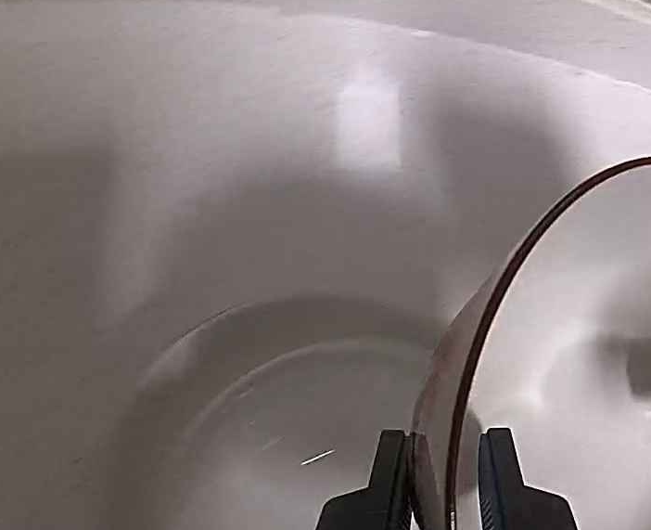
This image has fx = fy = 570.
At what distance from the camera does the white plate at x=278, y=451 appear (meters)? 0.257 m
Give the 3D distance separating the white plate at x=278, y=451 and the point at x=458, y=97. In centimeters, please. 24.1 cm
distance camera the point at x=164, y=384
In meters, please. 0.263 m
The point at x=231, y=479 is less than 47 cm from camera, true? yes
